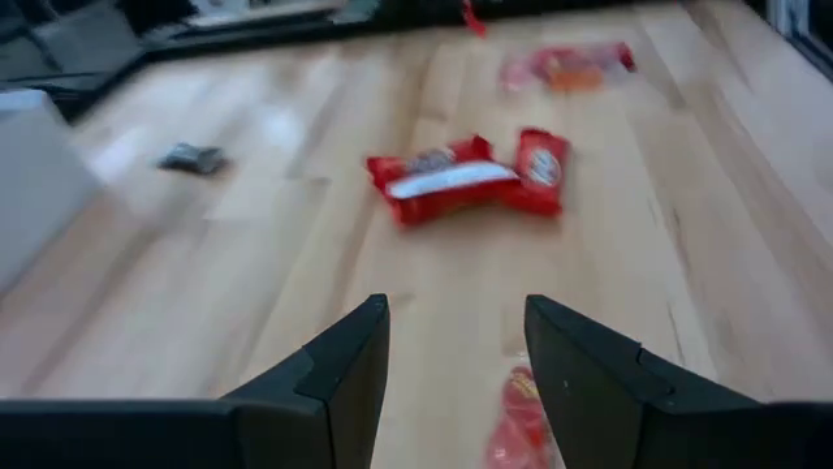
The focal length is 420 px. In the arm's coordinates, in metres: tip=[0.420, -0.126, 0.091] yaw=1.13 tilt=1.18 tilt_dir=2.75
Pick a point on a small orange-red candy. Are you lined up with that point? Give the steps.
Small orange-red candy: pixel (523, 417)
Where the gripper would land if it went straight down: (472, 449)
Error right in the picture ≈ 0.023 m
Error up in the picture ≈ 0.011 m
Picture right, in the arm's axes = (cos(yaw), sin(yaw)) = (cos(1.13), sin(1.13)) = (0.427, 0.904)
Picture up, in the arm's axes = (-sin(yaw), cos(yaw)) = (-0.904, 0.427)
Move = error right × picture right + error up × picture up = 0.023 × (0.427, 0.904) + 0.011 × (-0.904, 0.427) = (0.000, 0.025) m
Target = tip + move = (0.420, -0.126) + (0.000, 0.025) = (0.420, -0.101) m
Distance to move = √(0.000² + 0.025²) = 0.025 m
Lined up (within 0.02 m)? 0.025 ≥ 0.02, so no
